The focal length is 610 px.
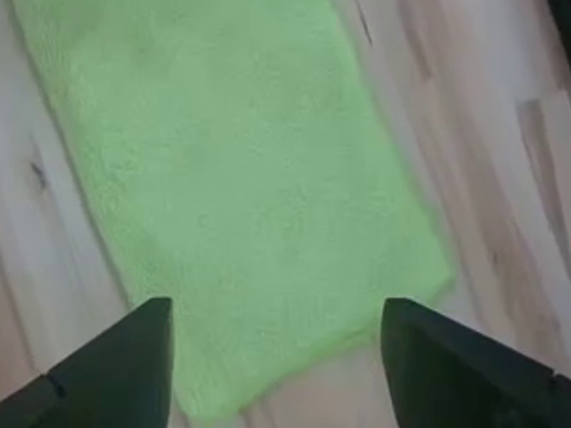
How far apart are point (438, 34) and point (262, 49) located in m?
0.102

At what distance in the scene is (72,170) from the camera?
24.6cm

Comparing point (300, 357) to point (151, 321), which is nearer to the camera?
point (151, 321)

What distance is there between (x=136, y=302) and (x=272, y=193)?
0.259 ft

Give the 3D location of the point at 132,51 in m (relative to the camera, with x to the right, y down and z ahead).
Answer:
(-0.067, -0.071, 0.263)

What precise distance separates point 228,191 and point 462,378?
7.95 inches

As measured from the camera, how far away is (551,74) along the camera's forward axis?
362 mm

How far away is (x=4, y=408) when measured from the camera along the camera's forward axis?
0.206 ft

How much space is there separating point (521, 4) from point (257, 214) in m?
0.204

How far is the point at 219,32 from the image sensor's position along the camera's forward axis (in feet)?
0.923

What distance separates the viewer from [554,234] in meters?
0.349

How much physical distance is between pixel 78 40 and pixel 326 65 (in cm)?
11.9

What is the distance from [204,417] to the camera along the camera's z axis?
0.841 feet

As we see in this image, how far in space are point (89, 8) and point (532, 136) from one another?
0.796 ft

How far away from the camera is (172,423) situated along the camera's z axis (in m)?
0.250

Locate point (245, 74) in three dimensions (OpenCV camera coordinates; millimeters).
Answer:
(-19, -65, 284)

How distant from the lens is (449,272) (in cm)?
31.7

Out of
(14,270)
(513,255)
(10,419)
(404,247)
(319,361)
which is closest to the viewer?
(10,419)

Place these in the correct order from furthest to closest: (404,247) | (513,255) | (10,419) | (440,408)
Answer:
(513,255) → (404,247) → (440,408) → (10,419)

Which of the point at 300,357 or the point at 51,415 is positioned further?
the point at 300,357

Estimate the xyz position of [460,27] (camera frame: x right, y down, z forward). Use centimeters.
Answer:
(9.3, -10.0, 34.0)

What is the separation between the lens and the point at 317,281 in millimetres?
286

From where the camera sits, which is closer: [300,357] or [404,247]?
[300,357]
